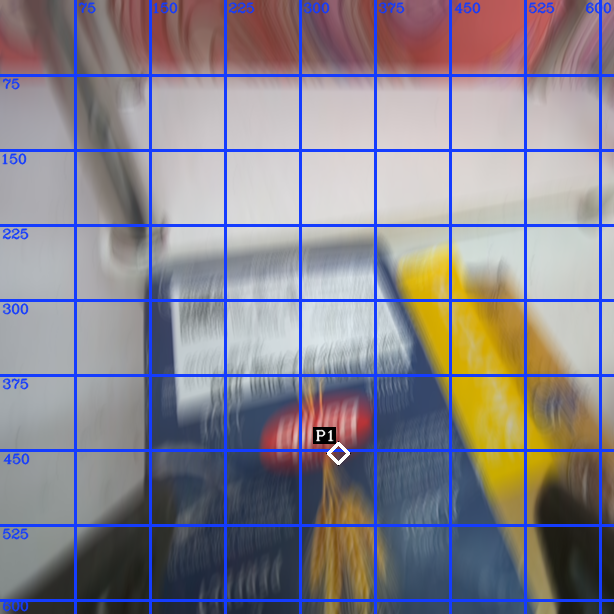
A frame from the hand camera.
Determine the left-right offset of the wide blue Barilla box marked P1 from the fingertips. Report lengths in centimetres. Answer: The left/right displacement of the wide blue Barilla box marked P1 relative to the tool tip is 0.7 centimetres to the left.
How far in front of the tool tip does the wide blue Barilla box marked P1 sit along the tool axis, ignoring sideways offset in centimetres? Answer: Counting only the direction the gripper points, the wide blue Barilla box marked P1 is ahead of the jaw tips by 4.9 centimetres.
